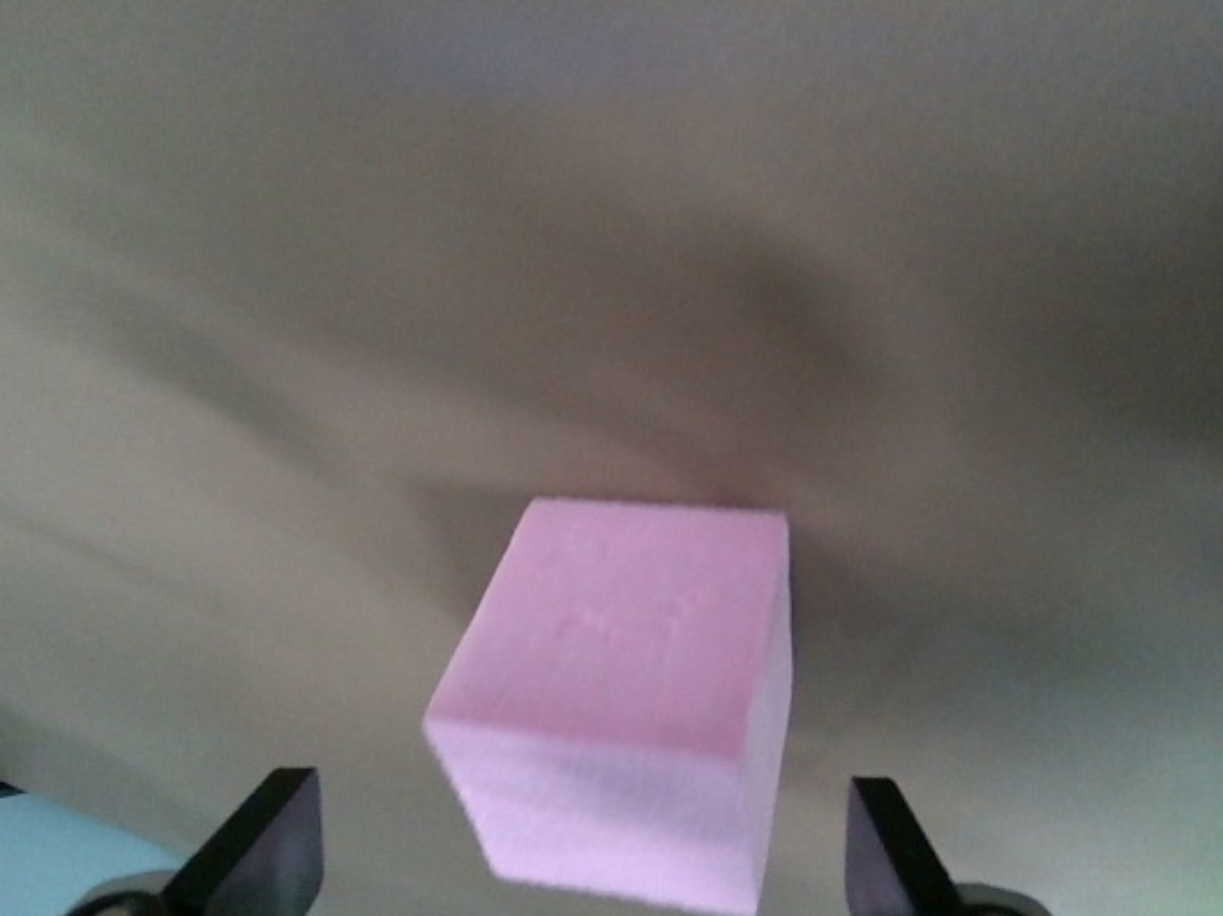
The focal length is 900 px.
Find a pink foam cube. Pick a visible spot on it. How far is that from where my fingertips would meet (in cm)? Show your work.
Where the fingertips would meet: pixel (585, 818), depth ≈ 16.4 cm
Pink foam cube: pixel (621, 704), depth ≈ 13.7 cm
Forward = object depth - fingertip depth = 13.7 - 16.4 = -2.7 cm
Right of the fingertips ≈ 0.7 cm
Down from the fingertips ≈ -2.8 cm
Distance = √(forward² + right² + down²) = √((-2.7)² + 0.7² + (-2.8)²) = 4.0 cm
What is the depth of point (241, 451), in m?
0.208
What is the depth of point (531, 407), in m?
0.174
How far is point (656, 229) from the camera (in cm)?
14.2
